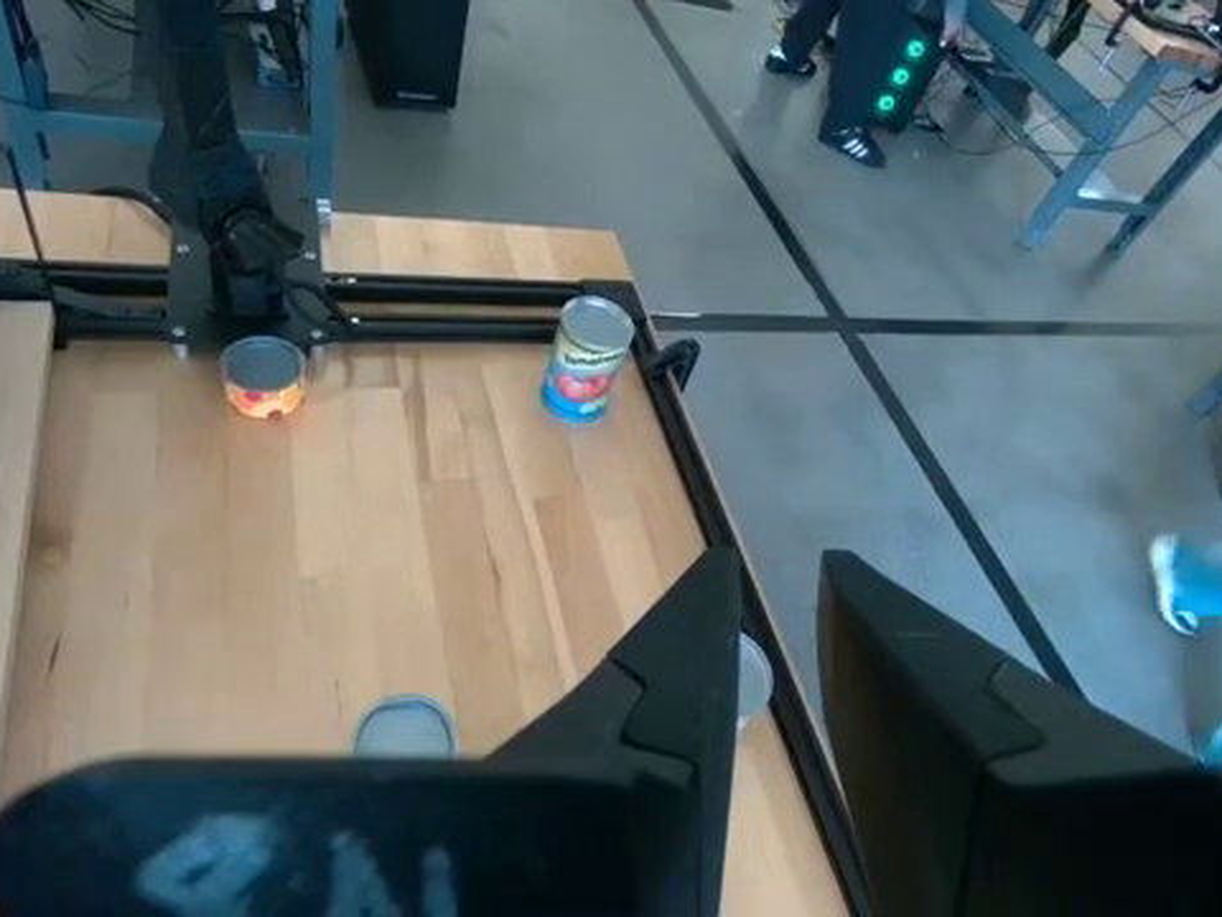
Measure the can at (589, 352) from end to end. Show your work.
True size ≈ 11.7 cm
Endpoints: (572, 419), (603, 298)
Size in pixels = √((603 - 572)² + (419 - 298)²) = 125 px
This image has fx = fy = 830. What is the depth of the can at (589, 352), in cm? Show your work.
Depth = focal length · true size / size in pixels = 830 · 11.7 / 125 = 77.7 cm
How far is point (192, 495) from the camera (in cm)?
62.3
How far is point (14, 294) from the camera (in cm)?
63.0
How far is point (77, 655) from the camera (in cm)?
52.8
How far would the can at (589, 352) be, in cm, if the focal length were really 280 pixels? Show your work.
Depth = focal length · true size / size in pixels = 280 · 11.7 / 125 = 26.2 cm
